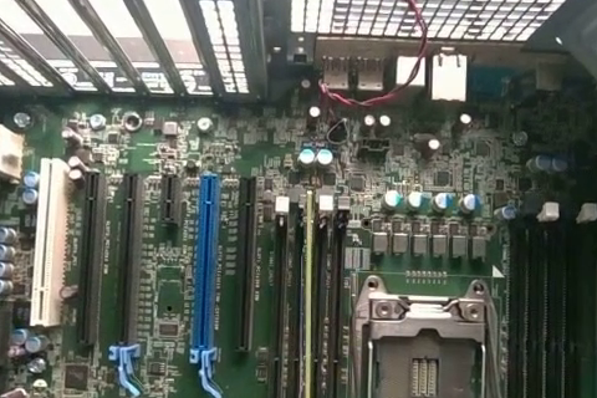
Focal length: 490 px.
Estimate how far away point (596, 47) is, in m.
0.204
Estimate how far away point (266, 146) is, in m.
0.265
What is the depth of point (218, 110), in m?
0.266
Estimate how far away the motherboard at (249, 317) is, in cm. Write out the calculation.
Real size ≈ 30.8 cm
Edges: (13, 322), (594, 311)
Apparent size = √((594 - 13)² + (322 - 311)²) = 581 px
Depth = focal length × real size / apparent size = 490 × 30.8 / 581 = 26.0 cm
